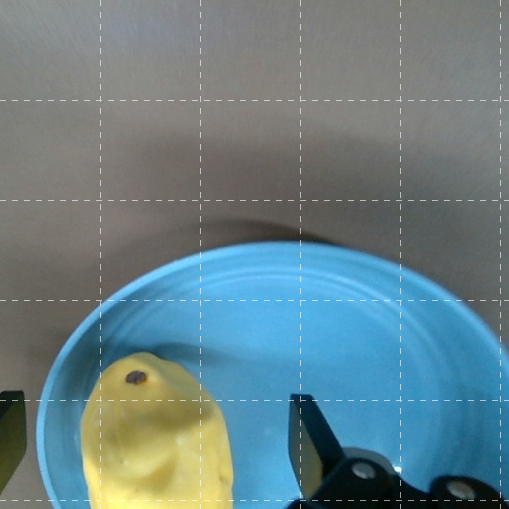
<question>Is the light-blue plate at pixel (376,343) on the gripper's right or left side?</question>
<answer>right</answer>
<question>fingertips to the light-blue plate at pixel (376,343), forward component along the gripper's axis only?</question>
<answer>2.4cm</answer>
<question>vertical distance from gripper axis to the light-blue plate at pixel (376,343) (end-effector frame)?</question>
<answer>up: 1.4cm</answer>
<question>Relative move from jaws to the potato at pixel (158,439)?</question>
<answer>left: 0.0cm, then down: 0.4cm, then back: 1.6cm</answer>
